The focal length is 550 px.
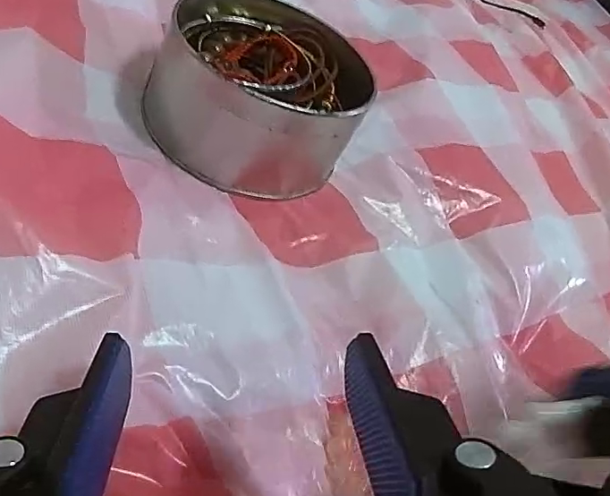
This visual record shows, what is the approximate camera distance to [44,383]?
0.126m

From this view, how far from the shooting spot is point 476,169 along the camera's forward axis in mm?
302

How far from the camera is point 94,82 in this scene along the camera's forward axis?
0.712ft

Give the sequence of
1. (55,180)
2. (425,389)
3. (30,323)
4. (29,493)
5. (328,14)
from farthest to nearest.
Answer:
1. (328,14)
2. (425,389)
3. (55,180)
4. (30,323)
5. (29,493)

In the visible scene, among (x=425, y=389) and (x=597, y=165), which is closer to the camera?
(x=425, y=389)

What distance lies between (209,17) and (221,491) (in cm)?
20.8

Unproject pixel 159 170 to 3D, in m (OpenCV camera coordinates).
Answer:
(-0.056, -0.030, 0.206)

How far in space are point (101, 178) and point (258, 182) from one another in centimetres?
7.0

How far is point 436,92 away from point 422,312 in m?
0.164

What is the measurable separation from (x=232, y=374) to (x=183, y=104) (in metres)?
0.109

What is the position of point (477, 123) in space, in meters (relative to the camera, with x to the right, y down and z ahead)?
(0.111, -0.077, 0.332)

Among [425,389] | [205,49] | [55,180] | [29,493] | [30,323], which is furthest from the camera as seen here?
[205,49]

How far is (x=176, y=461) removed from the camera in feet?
0.450

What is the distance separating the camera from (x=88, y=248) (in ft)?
0.511

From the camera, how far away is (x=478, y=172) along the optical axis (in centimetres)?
30.1

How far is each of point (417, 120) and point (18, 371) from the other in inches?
9.80

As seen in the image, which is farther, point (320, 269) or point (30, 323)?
point (320, 269)

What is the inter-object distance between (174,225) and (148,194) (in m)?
0.015

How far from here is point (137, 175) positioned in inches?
7.63

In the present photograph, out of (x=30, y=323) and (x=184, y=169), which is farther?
(x=184, y=169)

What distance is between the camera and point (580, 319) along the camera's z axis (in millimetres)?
284

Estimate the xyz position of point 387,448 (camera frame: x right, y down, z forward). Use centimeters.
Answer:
(1.5, 3.5, 9.2)

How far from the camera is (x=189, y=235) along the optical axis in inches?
7.43
